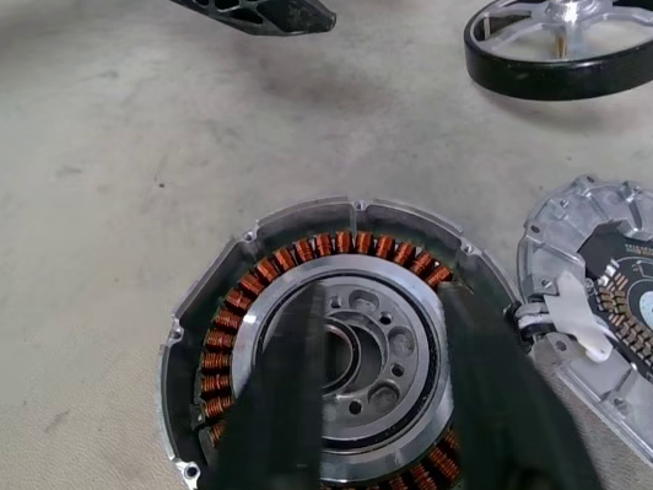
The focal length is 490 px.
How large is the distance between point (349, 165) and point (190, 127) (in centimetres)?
7.2

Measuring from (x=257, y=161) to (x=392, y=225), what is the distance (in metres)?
0.072

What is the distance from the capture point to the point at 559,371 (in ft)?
0.370

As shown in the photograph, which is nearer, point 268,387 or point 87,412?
point 268,387

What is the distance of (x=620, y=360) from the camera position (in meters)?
0.116

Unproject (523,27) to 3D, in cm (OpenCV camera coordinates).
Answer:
(7.9, -8.7, 18.8)

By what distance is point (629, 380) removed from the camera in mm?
113

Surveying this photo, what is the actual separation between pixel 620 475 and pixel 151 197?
17.4 centimetres

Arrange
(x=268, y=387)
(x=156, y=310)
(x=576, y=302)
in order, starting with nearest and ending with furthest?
(x=268, y=387) < (x=576, y=302) < (x=156, y=310)

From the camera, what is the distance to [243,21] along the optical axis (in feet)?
0.519

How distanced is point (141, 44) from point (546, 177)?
0.201m

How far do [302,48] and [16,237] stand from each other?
14.6cm

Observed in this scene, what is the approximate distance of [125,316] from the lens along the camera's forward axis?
0.160 meters

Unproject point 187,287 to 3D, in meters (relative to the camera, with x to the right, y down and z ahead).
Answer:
(-0.047, 0.014, 0.164)

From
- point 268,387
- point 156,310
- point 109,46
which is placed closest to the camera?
point 268,387

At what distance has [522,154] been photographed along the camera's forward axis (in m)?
0.182

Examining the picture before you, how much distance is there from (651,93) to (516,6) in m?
0.066

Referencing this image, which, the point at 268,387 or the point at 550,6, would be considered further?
the point at 550,6

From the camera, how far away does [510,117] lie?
0.632 ft

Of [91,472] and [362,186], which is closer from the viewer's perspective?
[91,472]

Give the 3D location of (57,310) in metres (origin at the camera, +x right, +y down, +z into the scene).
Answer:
(-0.090, 0.022, 0.163)

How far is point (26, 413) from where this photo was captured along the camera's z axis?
0.474 ft

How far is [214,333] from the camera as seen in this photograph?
0.130m
